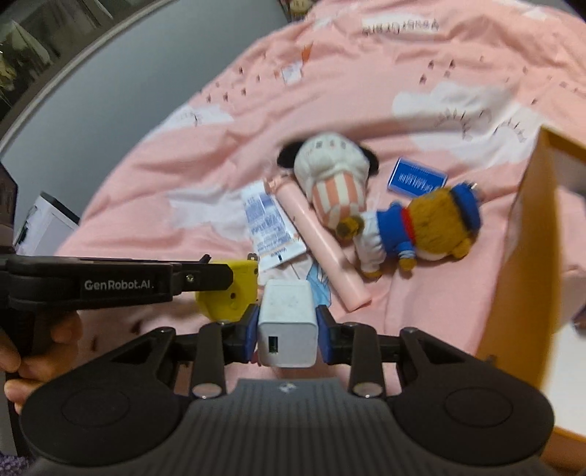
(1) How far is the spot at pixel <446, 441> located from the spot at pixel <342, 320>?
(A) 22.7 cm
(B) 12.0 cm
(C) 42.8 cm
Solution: A
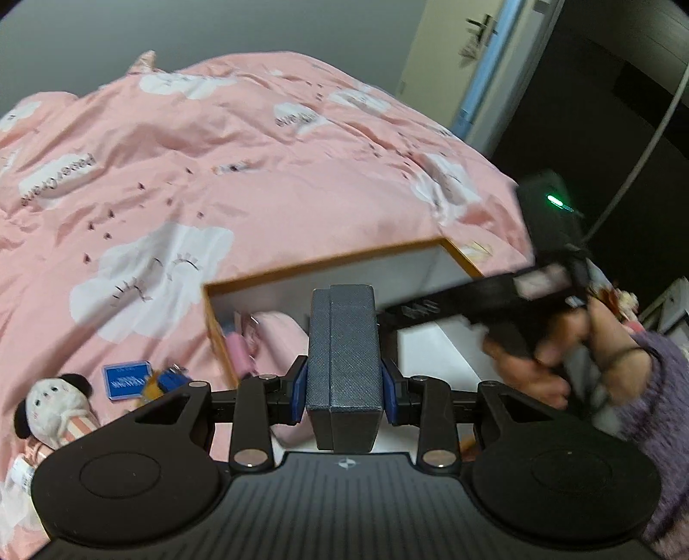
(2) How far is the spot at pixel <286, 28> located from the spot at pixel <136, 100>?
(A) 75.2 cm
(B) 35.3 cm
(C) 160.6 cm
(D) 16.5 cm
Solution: C
